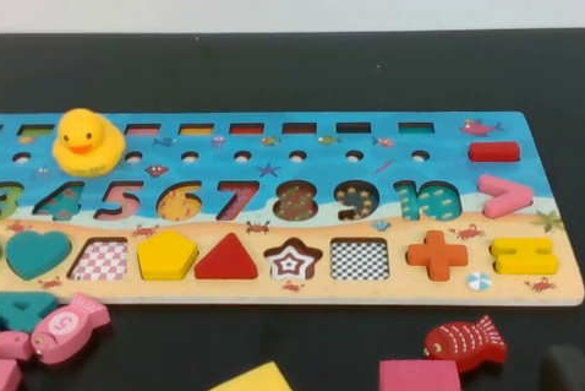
Input: How long do you think the pink fish at (63, 332) is? [centimeters]
Output: ~4.0 cm
Input: How broad is the pink fish at (63, 332)? [centimeters]
Output: ~2.5 cm
Input: I'd like the distance from the camera to the red fish at (468, 345). [centimeters]
Output: ~36.6 cm
